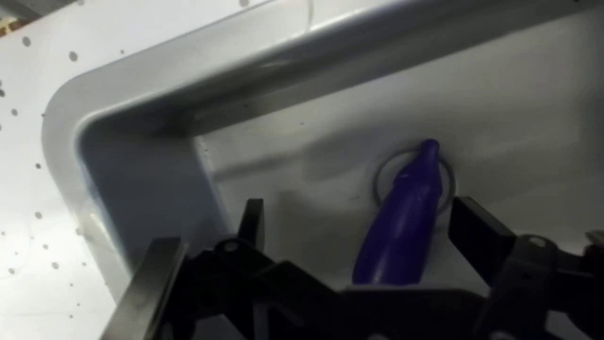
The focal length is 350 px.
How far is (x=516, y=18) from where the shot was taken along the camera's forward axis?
0.147 metres

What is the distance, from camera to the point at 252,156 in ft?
0.605

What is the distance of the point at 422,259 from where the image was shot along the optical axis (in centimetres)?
15.1

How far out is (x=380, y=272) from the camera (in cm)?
14.7

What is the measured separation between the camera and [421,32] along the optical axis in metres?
0.147

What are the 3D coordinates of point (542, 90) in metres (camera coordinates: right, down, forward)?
(0.105, -0.035, 0.151)

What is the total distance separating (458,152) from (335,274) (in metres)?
0.091

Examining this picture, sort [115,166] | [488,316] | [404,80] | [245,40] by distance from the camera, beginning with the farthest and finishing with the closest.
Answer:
[404,80], [115,166], [245,40], [488,316]

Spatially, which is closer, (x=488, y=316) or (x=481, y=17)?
(x=488, y=316)

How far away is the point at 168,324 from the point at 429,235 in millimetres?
110

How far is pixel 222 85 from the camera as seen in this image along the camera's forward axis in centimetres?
12.8

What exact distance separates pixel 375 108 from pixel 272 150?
5.7cm

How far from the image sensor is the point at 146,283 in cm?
9.1

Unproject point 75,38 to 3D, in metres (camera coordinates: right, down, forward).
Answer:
(-0.074, -0.043, 0.113)

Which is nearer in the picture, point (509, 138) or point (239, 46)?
point (239, 46)

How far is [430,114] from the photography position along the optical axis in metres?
0.162

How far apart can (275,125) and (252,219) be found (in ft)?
0.204
